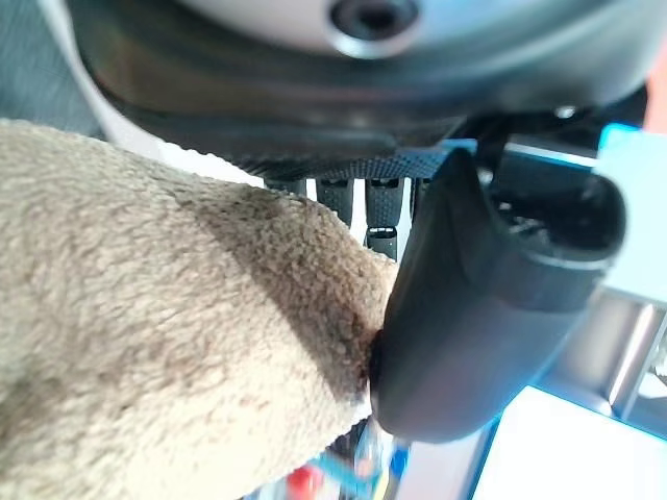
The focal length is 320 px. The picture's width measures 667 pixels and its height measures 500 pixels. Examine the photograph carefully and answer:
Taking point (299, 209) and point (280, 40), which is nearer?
point (280, 40)

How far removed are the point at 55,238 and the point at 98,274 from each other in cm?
1.0

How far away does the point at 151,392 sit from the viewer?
0.061 meters

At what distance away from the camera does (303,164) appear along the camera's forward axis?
0.074 meters

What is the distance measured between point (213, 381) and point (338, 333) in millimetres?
30

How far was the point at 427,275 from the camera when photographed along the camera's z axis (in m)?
0.062

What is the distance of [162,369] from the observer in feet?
0.205

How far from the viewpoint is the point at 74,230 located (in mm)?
64

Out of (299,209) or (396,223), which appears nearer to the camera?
(299,209)

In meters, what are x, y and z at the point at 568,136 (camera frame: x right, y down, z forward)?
(0.034, -0.019, 0.050)

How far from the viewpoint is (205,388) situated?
6.4cm

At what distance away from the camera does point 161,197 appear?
7.5 centimetres

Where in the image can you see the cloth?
[157,345]

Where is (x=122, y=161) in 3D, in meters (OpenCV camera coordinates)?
(-0.055, -0.024, 0.077)

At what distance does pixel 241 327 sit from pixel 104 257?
0.031m

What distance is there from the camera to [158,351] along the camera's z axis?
0.063m

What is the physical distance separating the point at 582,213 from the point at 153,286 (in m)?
0.083

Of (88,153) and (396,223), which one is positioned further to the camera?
(396,223)
